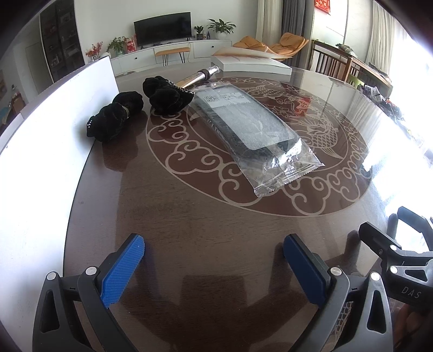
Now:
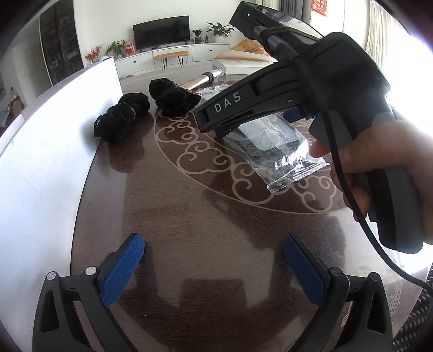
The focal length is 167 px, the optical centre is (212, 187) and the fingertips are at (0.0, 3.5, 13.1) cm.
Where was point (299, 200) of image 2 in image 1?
[289, 202]
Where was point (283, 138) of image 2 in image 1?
[275, 137]
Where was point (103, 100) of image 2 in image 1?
[98, 99]
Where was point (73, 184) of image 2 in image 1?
[67, 184]
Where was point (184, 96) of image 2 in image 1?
[176, 95]
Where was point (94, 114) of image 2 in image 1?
[89, 112]
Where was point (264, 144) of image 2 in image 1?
[254, 144]
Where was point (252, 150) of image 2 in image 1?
[242, 150]
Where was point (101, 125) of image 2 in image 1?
[93, 125]
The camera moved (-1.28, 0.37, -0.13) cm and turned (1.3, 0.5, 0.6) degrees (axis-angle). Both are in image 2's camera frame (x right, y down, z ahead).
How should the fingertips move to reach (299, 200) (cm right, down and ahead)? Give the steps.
In image 1: (289, 202)
Lens distortion: too large to triangulate
Estimated depth ~ 13.6 cm
Right of the camera ~ 7.9 cm
Down from the camera ~ 1.1 cm
From the fingertips = (right, down, depth) - fingertips = (7.9, 1.1, 13.6) - (0.0, 3.5, 13.1) = (7.9, -2.4, 0.5) cm
Between the fingers? no
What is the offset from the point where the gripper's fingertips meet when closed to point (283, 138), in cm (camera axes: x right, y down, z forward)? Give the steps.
In image 1: (275, 137)
Lens distortion: too large to triangulate
Estimated depth ~ 17.0 cm
Right of the camera ~ 8.1 cm
Down from the camera ~ -5.6 cm
From the fingertips = (right, down, depth) - fingertips = (8.1, -5.6, 17.0) - (0.0, 3.5, 13.1) = (8.1, -9.1, 3.9) cm
Between the fingers? no
